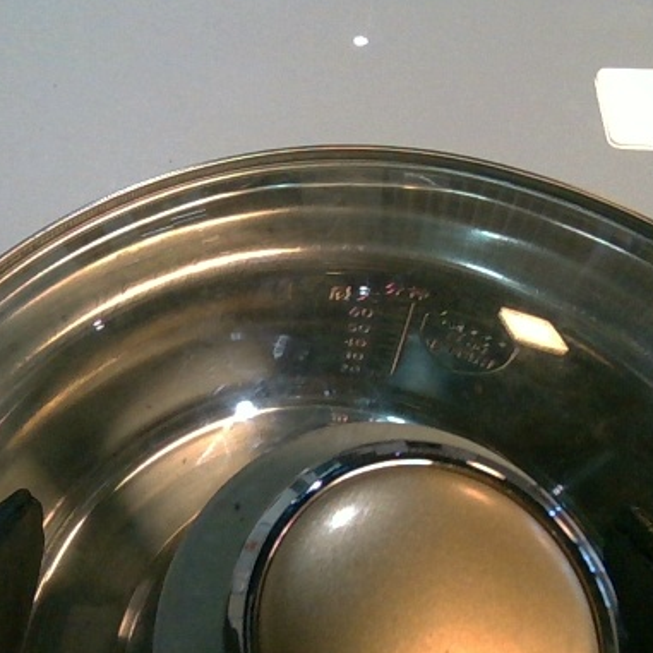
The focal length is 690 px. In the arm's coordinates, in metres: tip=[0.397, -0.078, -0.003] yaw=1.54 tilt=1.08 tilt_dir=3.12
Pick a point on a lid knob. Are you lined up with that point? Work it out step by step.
Lid knob: at (432, 645)
Where the gripper would land if it went straight down: (319, 521)
Error right in the image ≈ 0.011 m
Error up in the image ≈ -0.021 m
Image right, in the arm's axes = (cos(yaw), sin(yaw)) = (cos(1.54), sin(1.54)) = (0.031, 1.000)
Image up, in the arm's axes = (-sin(yaw), cos(yaw)) = (-1.000, 0.031)
Move = error right * image right + error up * image up = 0.011 * (0.031, 1.000) + (-0.021) * (-1.000, 0.031) = (0.021, 0.010) m
New position = tip + move = (0.397, -0.078) + (0.021, 0.010) = (0.418, -0.068) m
Length of the move = sqrt(0.021^2 + 0.010^2) = 0.023 m
Lined up (within 0.02 m)? 0.023 >= 0.02, so no
